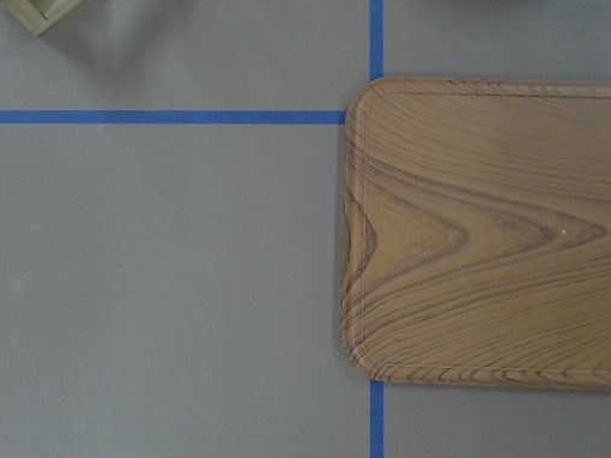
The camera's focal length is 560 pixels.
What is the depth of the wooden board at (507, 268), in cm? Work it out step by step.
True size ~ 21.3 cm
Edge pixels: (504, 385), (514, 83)
Size in pixels = sqrt((514 - 504)**2 + (385 - 83)**2) = 302 px
Depth = focal length * true size / size in pixels = 560 * 21.3 / 302 = 39.5 cm
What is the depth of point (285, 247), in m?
0.407
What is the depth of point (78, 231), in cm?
41.3
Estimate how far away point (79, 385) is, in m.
0.405
